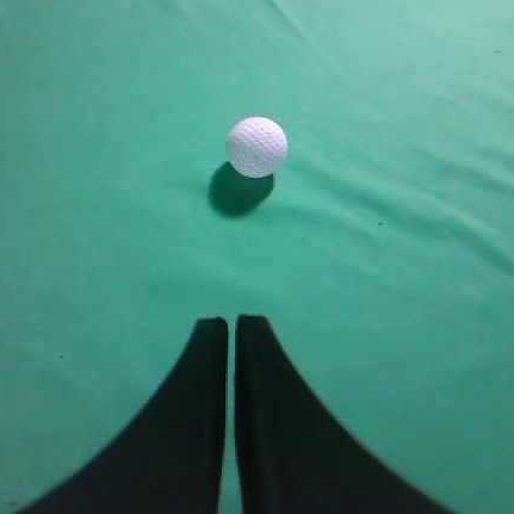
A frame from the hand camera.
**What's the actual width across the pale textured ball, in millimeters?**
38 millimeters

